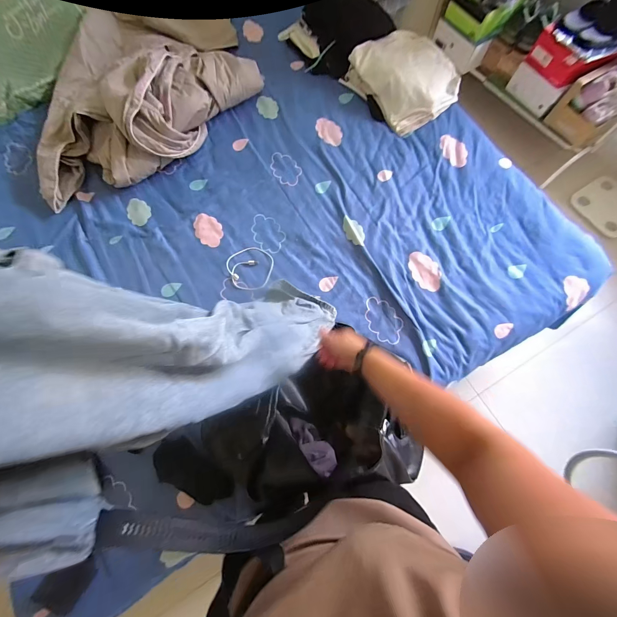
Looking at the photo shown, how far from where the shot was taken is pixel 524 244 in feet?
3.060

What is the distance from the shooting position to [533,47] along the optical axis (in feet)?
4.768

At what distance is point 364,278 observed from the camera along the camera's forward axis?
2.973 feet

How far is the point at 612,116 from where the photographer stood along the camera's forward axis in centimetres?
136.6

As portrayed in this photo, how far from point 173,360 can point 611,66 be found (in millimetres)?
2047

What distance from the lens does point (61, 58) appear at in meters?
1.217

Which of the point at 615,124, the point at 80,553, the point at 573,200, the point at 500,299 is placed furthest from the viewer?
the point at 573,200

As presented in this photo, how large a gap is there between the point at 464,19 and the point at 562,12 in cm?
42.3

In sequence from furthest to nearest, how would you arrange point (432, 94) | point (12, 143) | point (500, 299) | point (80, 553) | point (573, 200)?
point (573, 200), point (12, 143), point (432, 94), point (500, 299), point (80, 553)

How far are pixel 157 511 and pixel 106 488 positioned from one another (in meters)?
0.142

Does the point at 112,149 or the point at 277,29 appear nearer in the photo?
the point at 112,149

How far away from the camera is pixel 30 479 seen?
254 millimetres

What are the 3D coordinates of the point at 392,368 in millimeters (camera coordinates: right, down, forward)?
(126, 91, 452)

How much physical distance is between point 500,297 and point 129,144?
1.243 m

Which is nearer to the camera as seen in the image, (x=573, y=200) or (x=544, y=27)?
(x=544, y=27)

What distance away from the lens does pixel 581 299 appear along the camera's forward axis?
948 millimetres

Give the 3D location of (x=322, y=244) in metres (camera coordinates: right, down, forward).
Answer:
(0.045, -0.201, 0.941)

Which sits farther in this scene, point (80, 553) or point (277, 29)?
point (277, 29)

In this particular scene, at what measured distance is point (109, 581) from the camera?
695 mm

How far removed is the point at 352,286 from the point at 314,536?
651 mm

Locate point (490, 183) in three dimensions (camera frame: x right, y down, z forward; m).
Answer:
(0.605, -0.417, 1.001)

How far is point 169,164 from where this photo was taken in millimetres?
1061

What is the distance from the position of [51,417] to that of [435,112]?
4.255 feet
